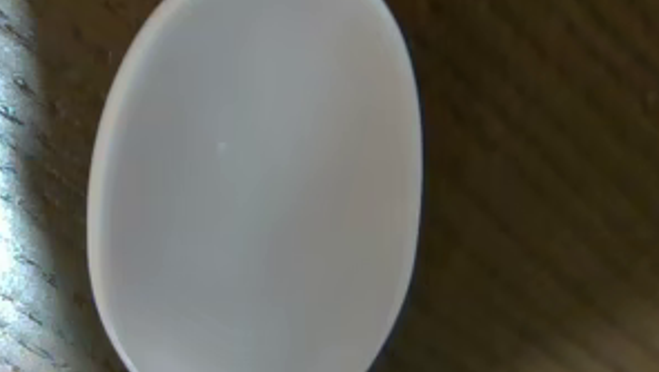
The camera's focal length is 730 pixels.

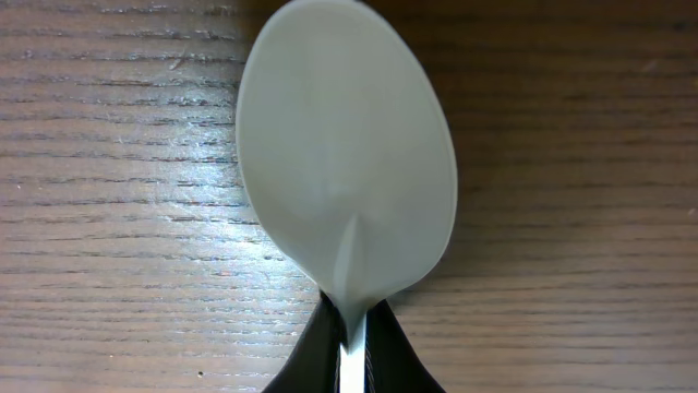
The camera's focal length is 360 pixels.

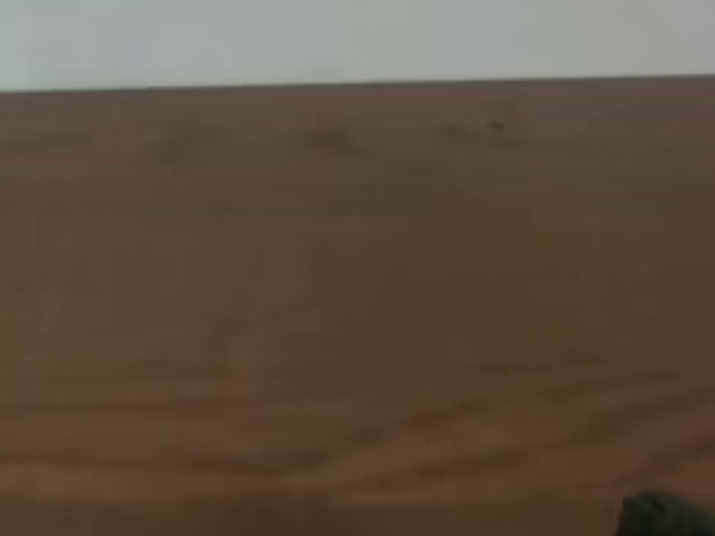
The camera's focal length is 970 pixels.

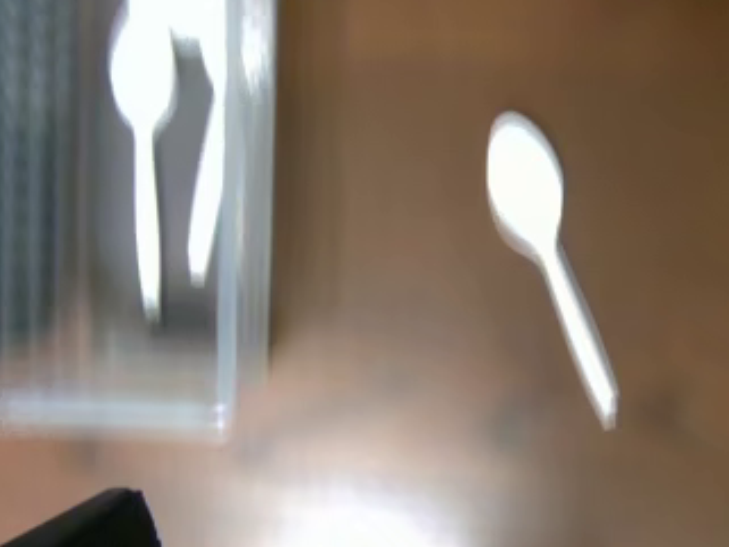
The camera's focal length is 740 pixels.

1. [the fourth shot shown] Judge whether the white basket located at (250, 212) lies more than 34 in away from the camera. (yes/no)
No.
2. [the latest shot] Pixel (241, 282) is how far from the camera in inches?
15.7 in.
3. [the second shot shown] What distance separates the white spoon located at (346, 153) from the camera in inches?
2.6 in.
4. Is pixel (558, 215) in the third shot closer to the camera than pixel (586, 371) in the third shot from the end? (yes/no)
No.
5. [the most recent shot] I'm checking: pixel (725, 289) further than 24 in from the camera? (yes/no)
No.
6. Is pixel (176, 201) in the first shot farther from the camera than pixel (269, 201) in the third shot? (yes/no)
No.
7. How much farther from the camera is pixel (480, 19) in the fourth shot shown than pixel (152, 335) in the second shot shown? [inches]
11.9 in.
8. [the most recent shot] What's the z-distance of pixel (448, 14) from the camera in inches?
16.2 in.
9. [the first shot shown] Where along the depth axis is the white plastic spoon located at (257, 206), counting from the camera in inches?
2.8 in.
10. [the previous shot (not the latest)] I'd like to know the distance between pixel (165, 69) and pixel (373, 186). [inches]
6.8 in.
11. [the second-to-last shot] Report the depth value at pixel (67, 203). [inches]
18.8 in.
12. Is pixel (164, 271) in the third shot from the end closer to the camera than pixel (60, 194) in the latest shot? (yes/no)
Yes.
